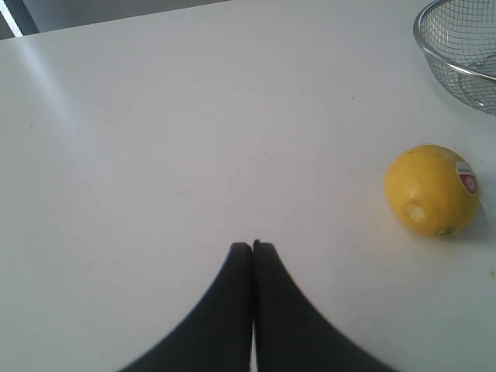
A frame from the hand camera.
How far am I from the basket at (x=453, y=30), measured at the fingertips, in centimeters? I'd put it at 41.0 centimeters.
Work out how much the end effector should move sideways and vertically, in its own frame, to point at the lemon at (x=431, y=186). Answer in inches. Go 4.4 inches to the right and 0.8 inches down.
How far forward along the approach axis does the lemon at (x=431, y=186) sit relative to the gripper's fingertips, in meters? 0.118 meters from the fingertips.
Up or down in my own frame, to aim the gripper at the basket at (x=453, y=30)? The gripper should go up.
